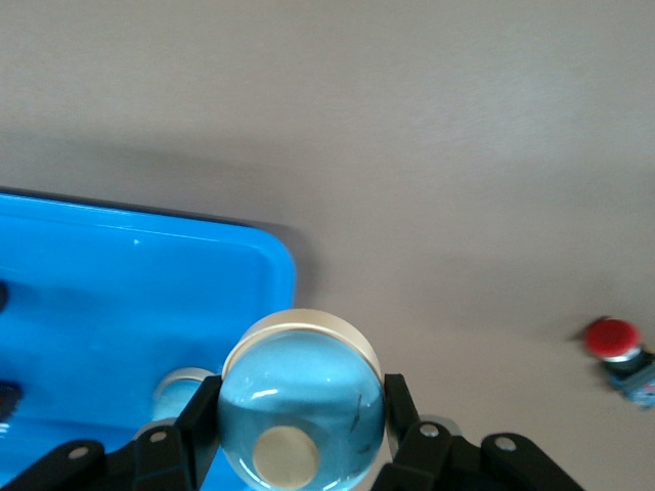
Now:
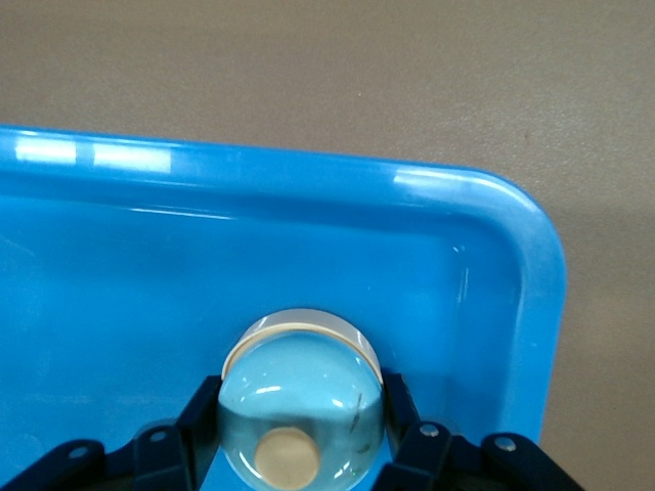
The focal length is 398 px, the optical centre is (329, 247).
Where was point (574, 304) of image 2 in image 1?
[320, 280]
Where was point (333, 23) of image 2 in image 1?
[202, 147]
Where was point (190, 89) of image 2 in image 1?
[134, 173]
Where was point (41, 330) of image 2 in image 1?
[64, 283]
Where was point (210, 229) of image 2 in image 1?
[146, 240]
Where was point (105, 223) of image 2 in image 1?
[95, 235]
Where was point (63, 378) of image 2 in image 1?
[76, 306]
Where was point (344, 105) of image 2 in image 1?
[208, 185]
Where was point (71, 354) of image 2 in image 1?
[80, 295]
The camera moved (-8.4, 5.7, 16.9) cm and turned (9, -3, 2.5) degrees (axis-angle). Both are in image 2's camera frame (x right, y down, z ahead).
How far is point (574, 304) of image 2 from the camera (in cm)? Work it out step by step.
Same point in image 1: (320, 280)
Lens distortion: small
With the camera's turn undone = (320, 280) rotated by (-9, 3, -2.5) degrees = (344, 344)
Shift in x = 344 - 574 = -230 px
Pixels from centre = 344 - 329 = 15 px
Depth = (focal length * move right - pixels from centre * move ahead) / shift = (398 * (-8.4) - 15 * 16.9) / (-230) = (-3343.2 - 253.5) / (-230) = -3596.7 / (-230) = 15.6 cm
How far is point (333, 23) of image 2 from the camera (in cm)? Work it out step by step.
Same point in image 1: (202, 147)
Lens distortion: small
With the camera's turn undone = (202, 147) rotated by (-9, 3, -2.5) degrees = (225, 217)
Shift in y = 217 - 23 = 194 px
Pixels from centre = 217 - 247 = -30 px
Depth = (focal length * move down - pixels from centre * move ahead) / shift = (398 * 5.7 - (-30) * 16.9) / 194 = (2268.6 - (-507)) / 194 = 2775.6 / 194 = 14.3 cm
